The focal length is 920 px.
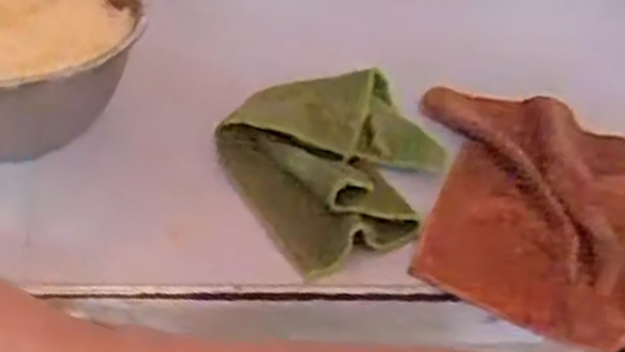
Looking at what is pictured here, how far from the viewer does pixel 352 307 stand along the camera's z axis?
0.678 meters

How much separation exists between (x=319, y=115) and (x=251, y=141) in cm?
6.5

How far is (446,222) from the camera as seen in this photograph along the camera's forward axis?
0.732 m

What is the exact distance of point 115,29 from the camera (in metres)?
0.730

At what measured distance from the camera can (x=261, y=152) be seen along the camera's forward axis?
728mm

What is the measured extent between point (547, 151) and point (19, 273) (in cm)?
44.2

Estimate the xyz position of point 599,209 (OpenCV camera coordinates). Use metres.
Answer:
(0.216, 0.024, 0.769)

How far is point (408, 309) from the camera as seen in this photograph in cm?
69.0

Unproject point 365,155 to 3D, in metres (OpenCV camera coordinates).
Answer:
(0.041, -0.017, 0.775)

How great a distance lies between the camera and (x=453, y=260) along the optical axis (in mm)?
716

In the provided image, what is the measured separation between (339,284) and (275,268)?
63 mm

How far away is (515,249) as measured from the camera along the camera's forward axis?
0.732 meters

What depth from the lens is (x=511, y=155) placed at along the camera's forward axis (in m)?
0.801

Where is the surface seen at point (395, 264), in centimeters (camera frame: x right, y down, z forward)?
(5.8, 6.3, 70.1)

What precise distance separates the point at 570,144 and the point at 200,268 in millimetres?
327

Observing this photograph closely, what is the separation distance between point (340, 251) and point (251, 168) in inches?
3.59

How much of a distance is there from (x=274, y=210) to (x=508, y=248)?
0.175 meters

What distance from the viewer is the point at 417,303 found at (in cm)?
69.1

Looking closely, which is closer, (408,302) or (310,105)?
(408,302)
